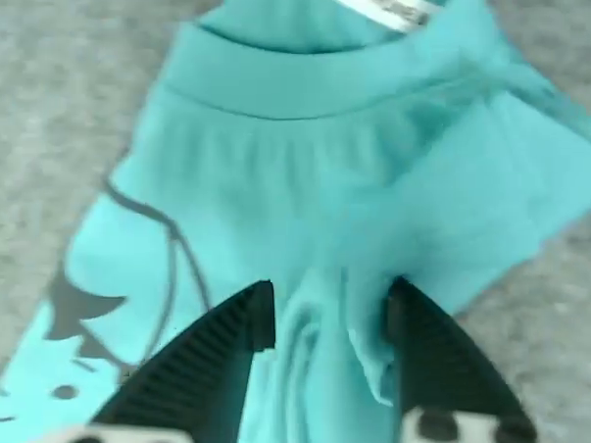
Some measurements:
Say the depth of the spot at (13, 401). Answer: Approx. 185 mm.
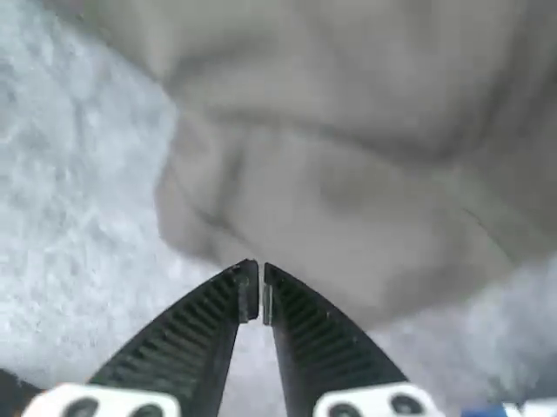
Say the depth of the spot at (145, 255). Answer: Approx. 182 mm.
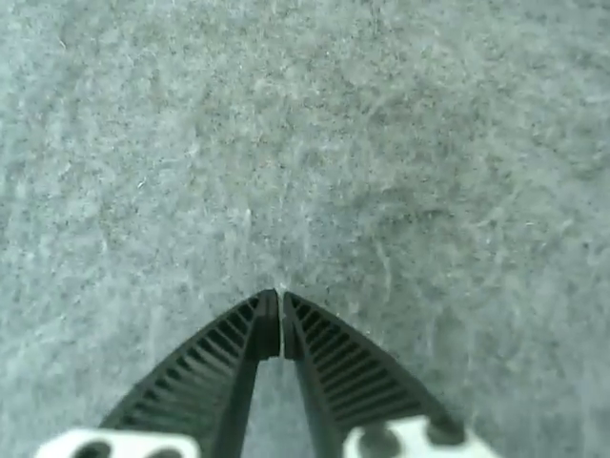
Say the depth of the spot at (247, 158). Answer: Approx. 171 mm.
